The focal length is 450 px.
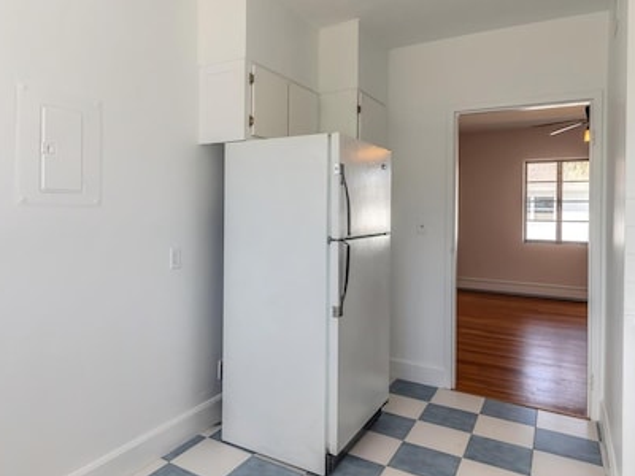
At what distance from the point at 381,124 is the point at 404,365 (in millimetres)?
1874

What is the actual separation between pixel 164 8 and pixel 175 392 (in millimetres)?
2074

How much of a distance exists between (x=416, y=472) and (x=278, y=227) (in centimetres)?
138

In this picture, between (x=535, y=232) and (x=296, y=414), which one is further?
(x=535, y=232)

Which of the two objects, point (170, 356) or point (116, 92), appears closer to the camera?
point (116, 92)

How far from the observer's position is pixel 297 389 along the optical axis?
234 cm

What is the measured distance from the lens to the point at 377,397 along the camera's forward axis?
2.81 m

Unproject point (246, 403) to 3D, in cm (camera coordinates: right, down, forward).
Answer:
(-40, 89, 248)

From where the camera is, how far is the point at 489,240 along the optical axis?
7603 mm

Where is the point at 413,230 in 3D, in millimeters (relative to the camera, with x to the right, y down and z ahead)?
(720, -66, 3642)

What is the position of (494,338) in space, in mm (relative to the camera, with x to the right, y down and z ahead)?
(1759, 1009, 4968)

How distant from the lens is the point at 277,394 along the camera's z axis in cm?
240

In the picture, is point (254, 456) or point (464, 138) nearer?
point (254, 456)

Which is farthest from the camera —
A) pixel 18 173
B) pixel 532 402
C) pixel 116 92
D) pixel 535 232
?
pixel 535 232

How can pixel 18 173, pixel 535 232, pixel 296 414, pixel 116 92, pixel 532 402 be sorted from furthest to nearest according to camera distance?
pixel 535 232, pixel 532 402, pixel 296 414, pixel 116 92, pixel 18 173

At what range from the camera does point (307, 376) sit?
2320 millimetres

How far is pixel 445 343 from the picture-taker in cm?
355

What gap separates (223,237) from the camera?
2759 mm

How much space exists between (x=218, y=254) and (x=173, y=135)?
78 centimetres

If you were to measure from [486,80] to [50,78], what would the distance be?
2.91 meters

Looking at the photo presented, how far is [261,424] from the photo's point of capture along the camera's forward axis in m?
2.44

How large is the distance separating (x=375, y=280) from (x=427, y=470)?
98cm

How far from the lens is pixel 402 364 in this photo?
369 cm
